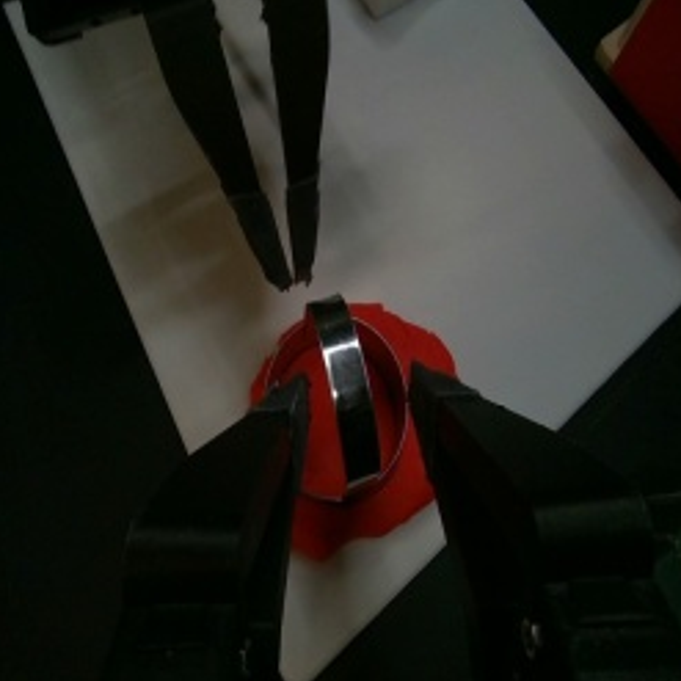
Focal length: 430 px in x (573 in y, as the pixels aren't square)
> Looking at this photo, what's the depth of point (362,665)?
That's 17.0cm.
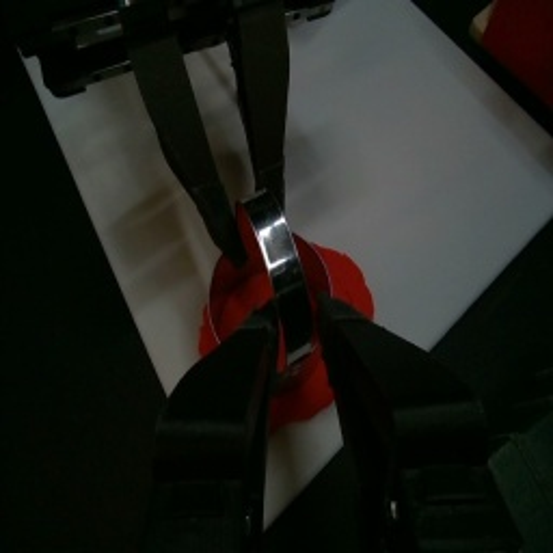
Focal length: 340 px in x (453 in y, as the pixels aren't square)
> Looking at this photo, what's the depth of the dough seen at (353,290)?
That's 19.0cm.
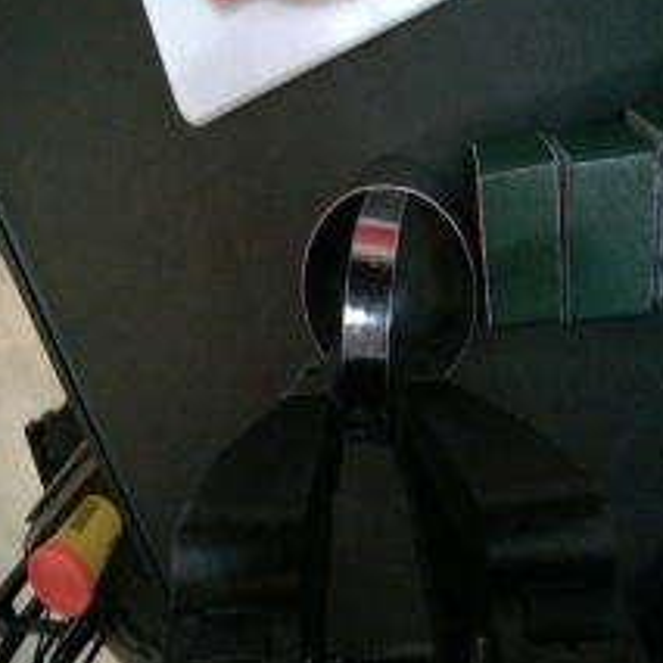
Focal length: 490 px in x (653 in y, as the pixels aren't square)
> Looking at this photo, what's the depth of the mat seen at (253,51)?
That's 16.2cm.
